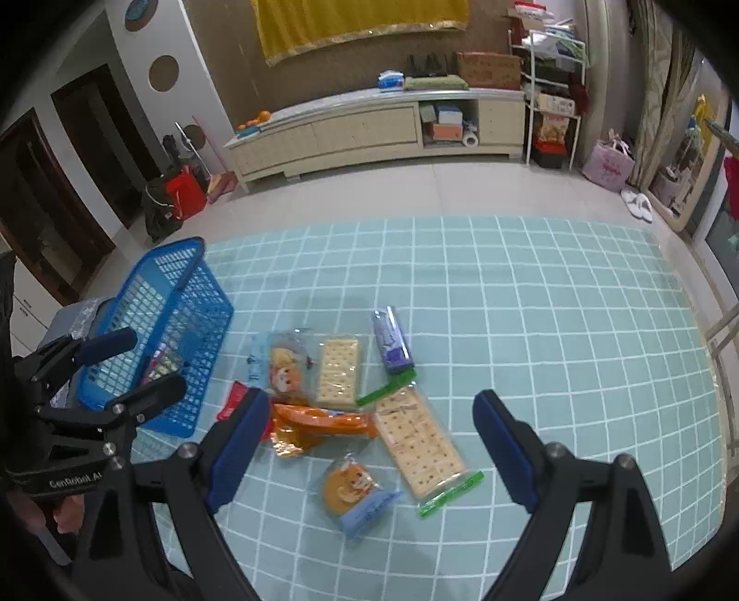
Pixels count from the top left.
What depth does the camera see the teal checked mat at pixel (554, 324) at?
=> 28.9 centimeters
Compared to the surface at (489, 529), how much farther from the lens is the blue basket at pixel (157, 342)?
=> 4.7 centimeters
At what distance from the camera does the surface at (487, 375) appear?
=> 27.5 centimeters
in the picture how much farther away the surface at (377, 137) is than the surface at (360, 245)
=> 85.6 centimeters
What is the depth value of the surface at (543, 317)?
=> 29.8 centimeters
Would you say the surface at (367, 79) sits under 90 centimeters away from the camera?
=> no
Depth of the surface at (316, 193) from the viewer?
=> 137.8 centimeters
